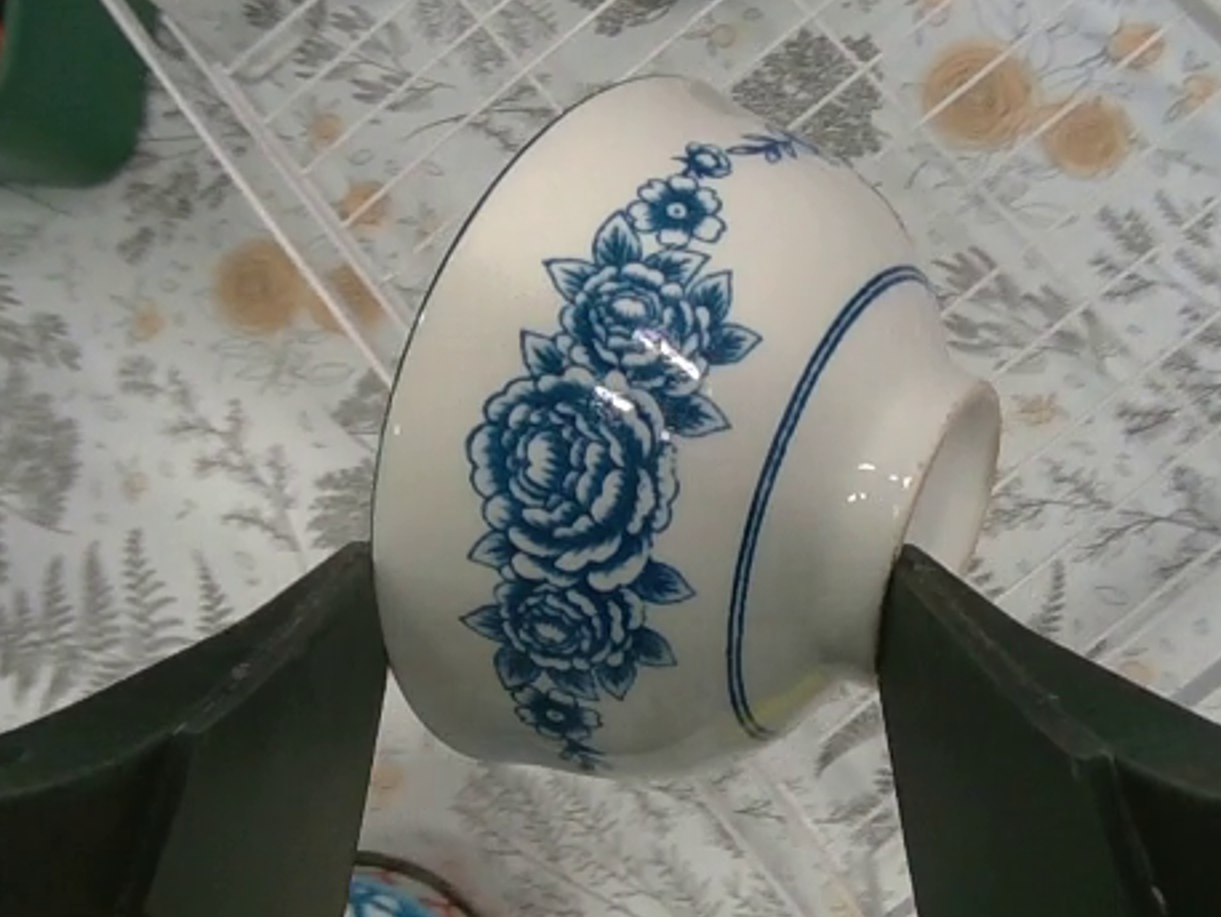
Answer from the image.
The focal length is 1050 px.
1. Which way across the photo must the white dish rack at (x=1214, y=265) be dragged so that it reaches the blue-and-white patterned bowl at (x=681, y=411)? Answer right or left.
left
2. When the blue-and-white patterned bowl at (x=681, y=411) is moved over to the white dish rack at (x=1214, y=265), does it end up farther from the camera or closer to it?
farther
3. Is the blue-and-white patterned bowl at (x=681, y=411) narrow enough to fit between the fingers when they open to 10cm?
yes
